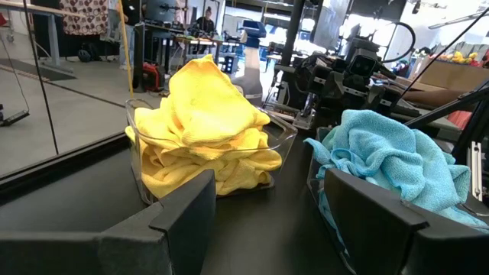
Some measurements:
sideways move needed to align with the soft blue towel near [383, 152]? Right: 14.7 cm
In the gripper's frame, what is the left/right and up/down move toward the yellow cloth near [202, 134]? Left: 6.3 cm / down: 3.9 cm
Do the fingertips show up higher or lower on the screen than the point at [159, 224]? Higher
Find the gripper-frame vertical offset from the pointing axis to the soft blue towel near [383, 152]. Down: 5.5 cm
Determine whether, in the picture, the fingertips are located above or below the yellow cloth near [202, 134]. Below
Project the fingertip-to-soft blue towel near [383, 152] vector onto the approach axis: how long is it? 16.7 cm
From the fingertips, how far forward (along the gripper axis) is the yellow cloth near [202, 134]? 18.3 cm
